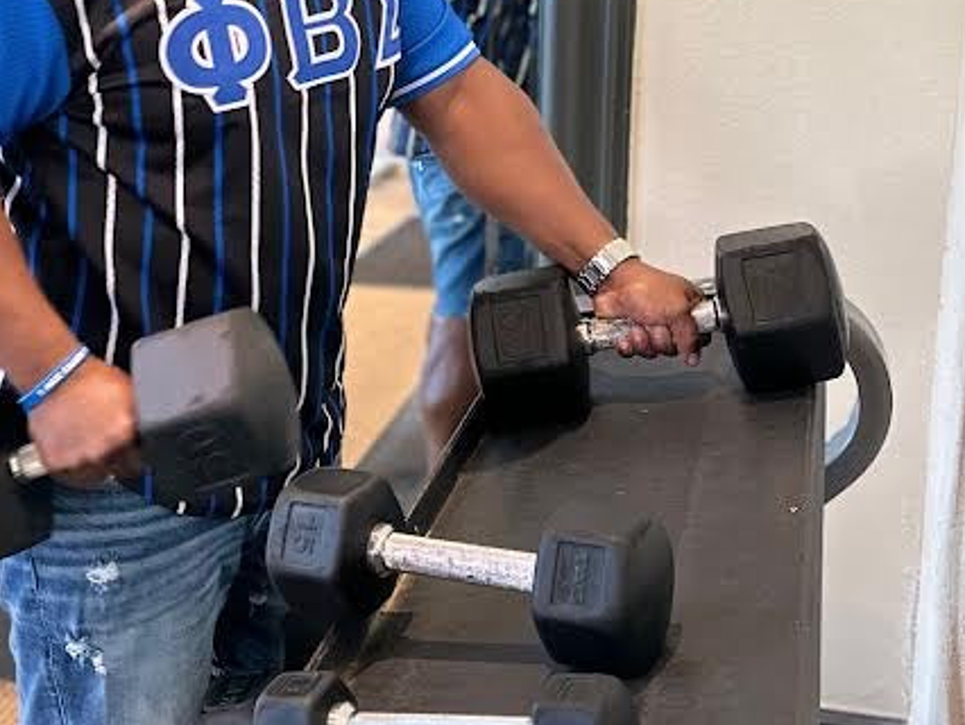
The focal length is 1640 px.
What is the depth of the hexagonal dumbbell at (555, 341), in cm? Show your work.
Edge pixels: (473, 365), (844, 298)
True size ≈ 33.7 cm
Apparent size = √((844 - 473)² + (365 - 298)²) = 377 px
Depth = focal length × true size / apparent size = 1640 × 33.7 / 377 = 146.6 cm
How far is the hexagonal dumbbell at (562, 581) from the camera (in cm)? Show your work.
Edge pixels: (269, 535), (674, 604)
True size ≈ 27.3 cm
Apparent size = √((674 - 269)² + (604 - 535)²) = 411 px
Depth = focal length × true size / apparent size = 1640 × 27.3 / 411 = 108.9 cm
